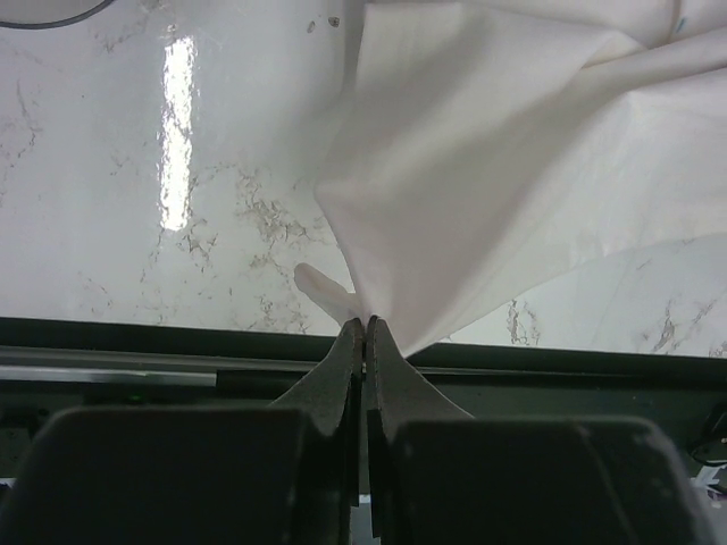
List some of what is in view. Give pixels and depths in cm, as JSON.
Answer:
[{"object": "cloth", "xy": [489, 170], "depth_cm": 26.1}]

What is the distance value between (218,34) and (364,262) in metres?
0.133

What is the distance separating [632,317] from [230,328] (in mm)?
306

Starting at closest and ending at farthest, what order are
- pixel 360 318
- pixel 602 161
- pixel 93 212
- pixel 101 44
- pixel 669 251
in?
pixel 360 318 → pixel 101 44 → pixel 93 212 → pixel 602 161 → pixel 669 251

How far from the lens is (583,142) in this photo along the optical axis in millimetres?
262

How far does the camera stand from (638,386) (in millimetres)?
391

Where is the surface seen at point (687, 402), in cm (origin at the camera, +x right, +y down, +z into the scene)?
(30.0, 12.1, 41.5)

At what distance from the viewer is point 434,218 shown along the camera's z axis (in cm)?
25.6

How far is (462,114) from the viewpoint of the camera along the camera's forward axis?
0.791 ft

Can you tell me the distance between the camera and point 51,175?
0.220 m

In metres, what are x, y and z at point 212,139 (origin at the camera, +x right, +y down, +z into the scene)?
(-0.081, -0.070, 0.229)

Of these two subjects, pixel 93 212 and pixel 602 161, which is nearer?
pixel 93 212

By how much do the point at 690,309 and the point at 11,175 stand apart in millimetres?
470

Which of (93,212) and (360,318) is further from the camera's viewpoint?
(93,212)

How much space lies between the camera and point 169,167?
0.231 meters

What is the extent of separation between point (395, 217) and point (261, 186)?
0.249 ft

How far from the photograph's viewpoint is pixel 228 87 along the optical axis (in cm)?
22.1

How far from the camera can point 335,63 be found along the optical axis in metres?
0.226
